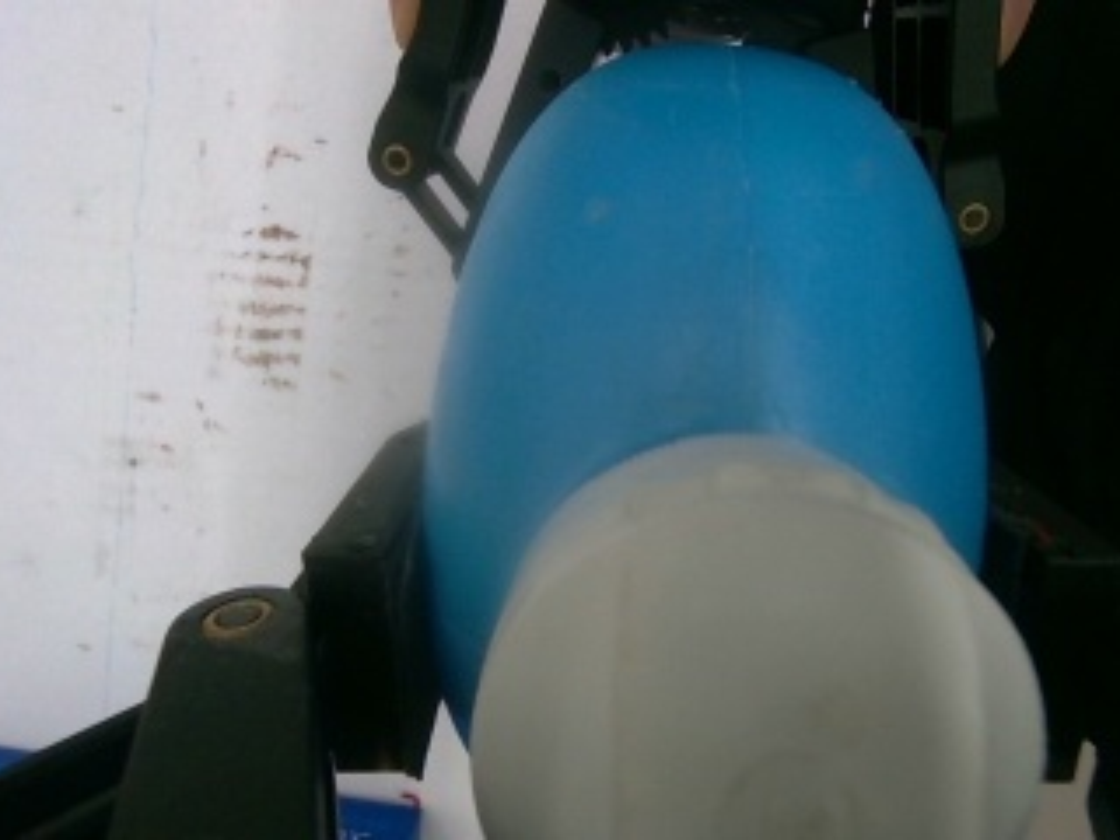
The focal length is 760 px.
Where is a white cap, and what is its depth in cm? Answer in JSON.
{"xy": [757, 673], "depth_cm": 4.9}
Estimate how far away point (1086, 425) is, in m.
0.41
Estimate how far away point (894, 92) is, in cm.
12.7
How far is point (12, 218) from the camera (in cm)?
33.3
